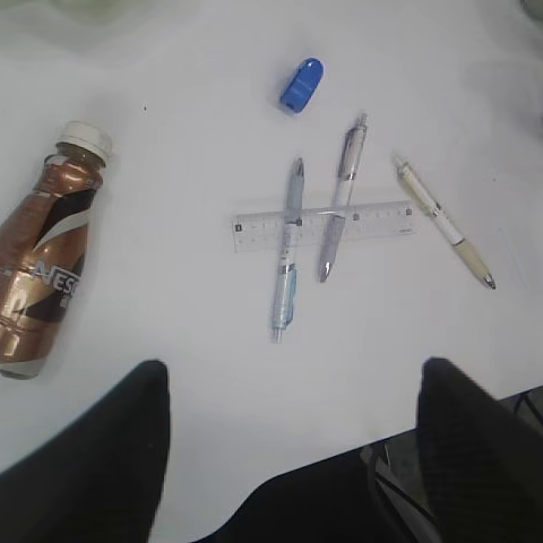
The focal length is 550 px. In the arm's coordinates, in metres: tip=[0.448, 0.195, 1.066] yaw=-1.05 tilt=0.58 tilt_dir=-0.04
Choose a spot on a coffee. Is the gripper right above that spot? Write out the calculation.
Coffee: at (31, 272)
Spot straight below the gripper: (152, 339)
Error right in the image ≈ -0.077 m
Error up in the image ≈ 0.042 m
Image right, in the arm's axes = (cos(yaw), sin(yaw)) = (cos(-1.05), sin(-1.05)) = (0.498, -0.867)
Image up, in the arm's axes = (-sin(yaw), cos(yaw)) = (0.867, 0.498)
Move = error right × image right + error up × image up = -0.077 × (0.498, -0.867) + 0.042 × (0.867, 0.498) = (-0.002, 0.088) m
Target = tip + move = (0.448, 0.195) + (-0.002, 0.088) = (0.446, 0.283) m
Distance to move = √((-0.002)² + 0.088²) = 0.088 m
Lined up (within 0.02 m)? 0.088 ≥ 0.02, so no
